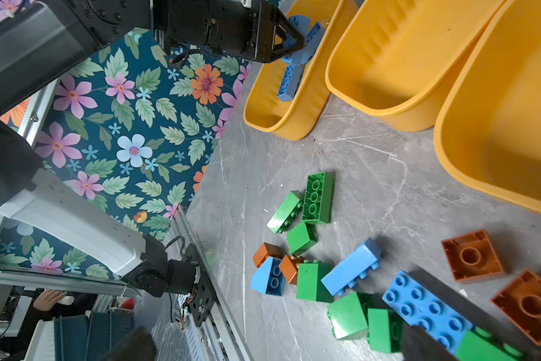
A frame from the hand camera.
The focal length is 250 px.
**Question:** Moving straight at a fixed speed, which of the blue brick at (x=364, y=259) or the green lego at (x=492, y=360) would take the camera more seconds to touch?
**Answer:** the blue brick

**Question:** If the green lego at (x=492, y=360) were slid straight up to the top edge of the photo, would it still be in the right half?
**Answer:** yes

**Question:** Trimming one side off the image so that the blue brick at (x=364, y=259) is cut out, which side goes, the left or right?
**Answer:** right

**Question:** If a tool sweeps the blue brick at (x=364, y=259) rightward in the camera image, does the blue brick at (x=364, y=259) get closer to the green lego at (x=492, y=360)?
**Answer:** yes

